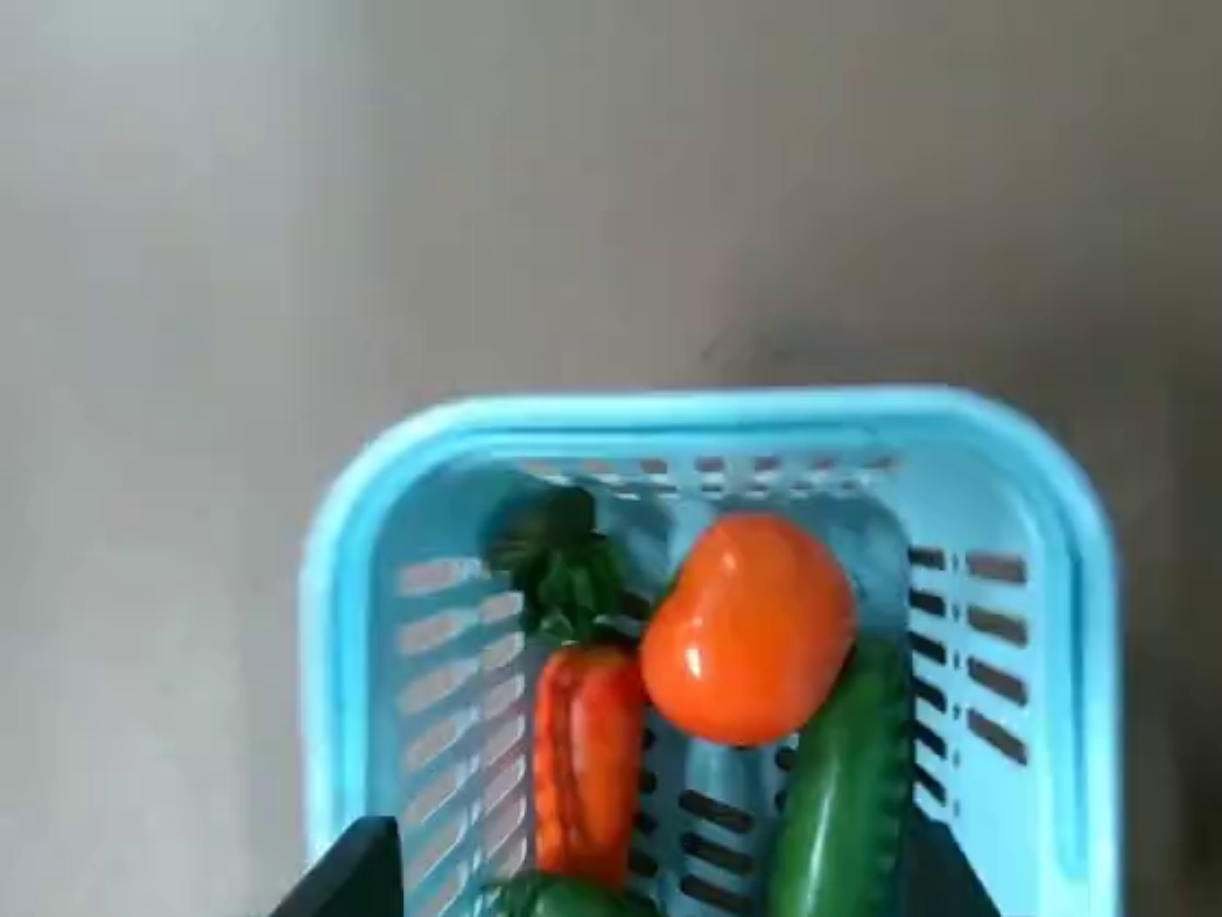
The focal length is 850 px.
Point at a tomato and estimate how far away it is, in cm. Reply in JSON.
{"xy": [749, 630], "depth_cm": 27.9}
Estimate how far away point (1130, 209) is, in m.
0.36
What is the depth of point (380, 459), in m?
0.21
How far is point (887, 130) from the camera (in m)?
0.35
